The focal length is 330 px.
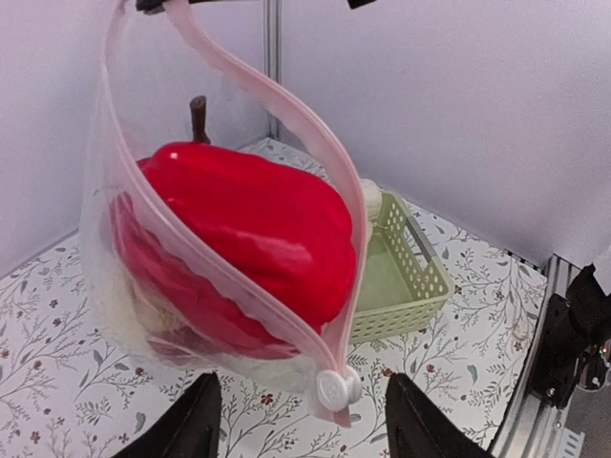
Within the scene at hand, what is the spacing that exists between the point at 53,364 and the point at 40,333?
64 millimetres

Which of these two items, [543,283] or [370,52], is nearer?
[543,283]

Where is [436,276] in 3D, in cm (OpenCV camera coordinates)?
(16.3, 6.2, 36.9)

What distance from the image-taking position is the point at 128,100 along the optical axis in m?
0.521

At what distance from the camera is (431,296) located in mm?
379

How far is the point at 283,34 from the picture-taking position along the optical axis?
68.7 centimetres

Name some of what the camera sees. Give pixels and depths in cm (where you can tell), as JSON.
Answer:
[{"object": "zipper", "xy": [239, 76]}, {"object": "white slider", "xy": [338, 388], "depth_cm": 10.4}, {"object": "big red fruit", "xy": [250, 237]}]

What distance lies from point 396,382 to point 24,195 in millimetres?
629

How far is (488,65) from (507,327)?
1.363ft

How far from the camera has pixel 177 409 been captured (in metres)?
0.067

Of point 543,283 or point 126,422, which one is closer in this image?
point 126,422

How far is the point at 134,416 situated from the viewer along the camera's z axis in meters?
0.290

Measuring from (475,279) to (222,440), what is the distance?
0.486 m

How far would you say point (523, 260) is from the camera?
1.713 ft

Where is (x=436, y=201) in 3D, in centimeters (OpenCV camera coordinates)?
(27.8, -4.7, 63.5)

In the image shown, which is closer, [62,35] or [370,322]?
[370,322]

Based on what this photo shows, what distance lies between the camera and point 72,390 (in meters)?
0.299

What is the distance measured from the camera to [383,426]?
0.075 meters
